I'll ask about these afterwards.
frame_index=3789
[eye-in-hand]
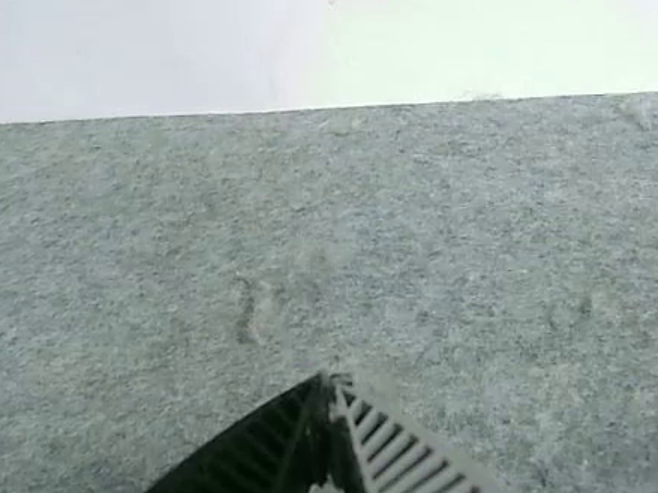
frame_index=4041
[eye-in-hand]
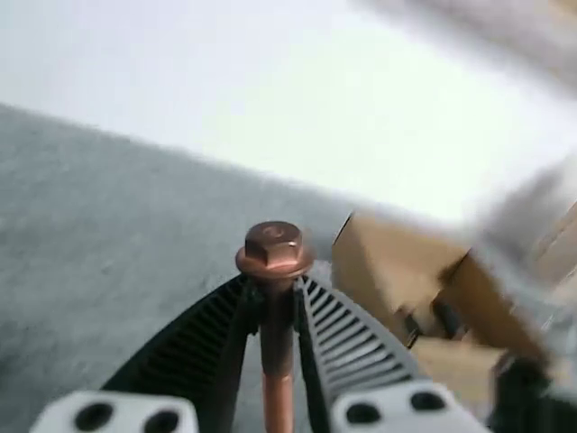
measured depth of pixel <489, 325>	38.9 cm
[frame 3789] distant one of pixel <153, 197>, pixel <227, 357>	pixel <153, 197>
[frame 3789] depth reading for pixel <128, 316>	31.2 cm
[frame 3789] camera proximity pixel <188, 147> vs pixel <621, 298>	pixel <621, 298>
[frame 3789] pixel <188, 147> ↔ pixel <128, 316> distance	15.6 cm
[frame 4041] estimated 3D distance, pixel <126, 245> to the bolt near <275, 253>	21.9 cm
